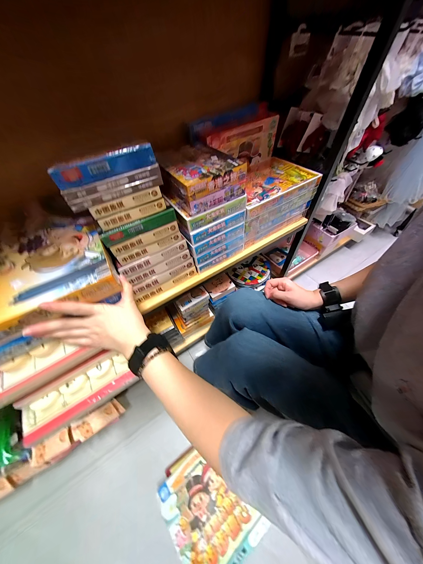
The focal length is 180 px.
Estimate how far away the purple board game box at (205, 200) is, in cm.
41.2
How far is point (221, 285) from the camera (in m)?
0.70
